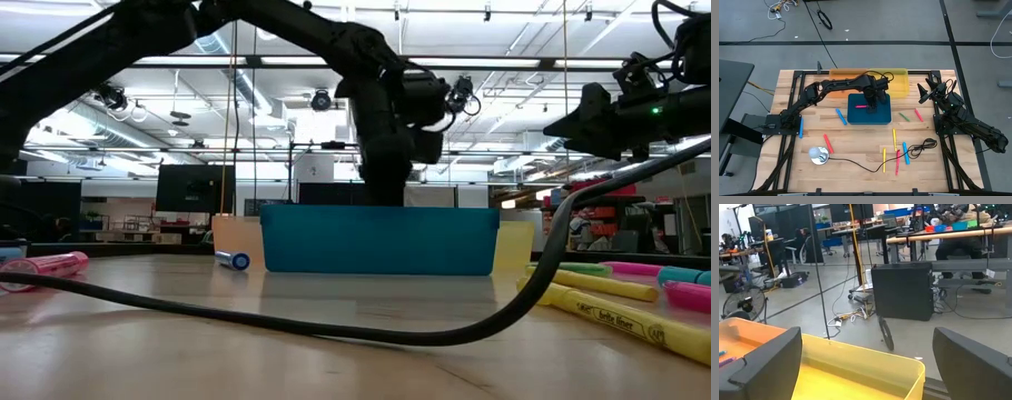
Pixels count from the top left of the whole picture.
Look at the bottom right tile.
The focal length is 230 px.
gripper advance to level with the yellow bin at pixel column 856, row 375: 22cm.
